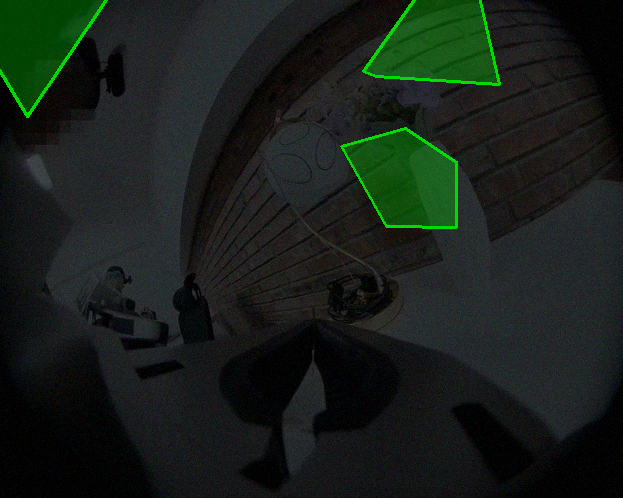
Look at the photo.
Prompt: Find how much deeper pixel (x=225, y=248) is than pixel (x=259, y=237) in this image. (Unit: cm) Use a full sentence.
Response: From the viewpoint, pixel (x=225, y=248) is farther than pixel (x=259, y=237) by approximately 21.6 cm.

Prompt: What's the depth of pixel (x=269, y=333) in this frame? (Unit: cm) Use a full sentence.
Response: The range from the camera to pixel (x=269, y=333) is 7.6 cm.

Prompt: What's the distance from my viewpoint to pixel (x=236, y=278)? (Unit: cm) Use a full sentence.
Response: The distance from the camera to pixel (x=236, y=278) comes out to 84.5 cm.

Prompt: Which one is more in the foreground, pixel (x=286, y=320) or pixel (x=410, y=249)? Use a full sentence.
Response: Of the two, pixel (x=286, y=320) and pixel (x=410, y=249), the one nearest the camera is pixel (x=410, y=249).

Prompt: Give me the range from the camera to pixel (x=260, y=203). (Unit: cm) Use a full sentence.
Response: The distance from the camera to pixel (x=260, y=203) comes out to 50.4 cm.

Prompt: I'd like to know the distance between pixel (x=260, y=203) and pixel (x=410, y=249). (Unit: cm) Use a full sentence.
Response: The distance separating pixel (x=260, y=203) and pixel (x=410, y=249) is roughly 48.9 cm.

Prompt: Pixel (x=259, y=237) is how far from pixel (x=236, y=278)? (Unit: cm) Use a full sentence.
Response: The real-world distance between pixel (x=236, y=278) and pixel (x=259, y=237) is approximately 44.2 cm.

